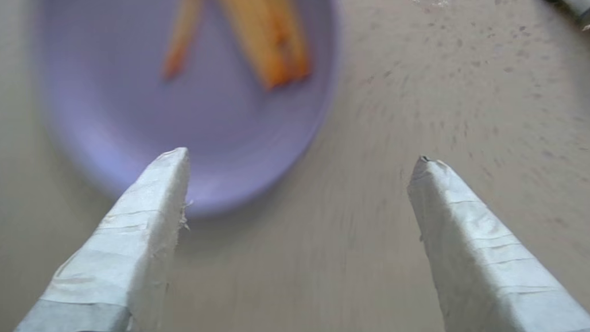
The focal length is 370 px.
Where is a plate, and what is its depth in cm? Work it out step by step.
Location: (137, 104)
Edge pixels: (42, 98), (331, 98)
Size in pixels = 331 - 42 = 289 px
Actual size ≈ 20.2 cm
Distance = focal length * actual size / size in pixels = 370 * 20.2 / 289 = 25.9 cm
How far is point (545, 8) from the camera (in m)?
0.201
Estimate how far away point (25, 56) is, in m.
0.274
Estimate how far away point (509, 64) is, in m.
0.211
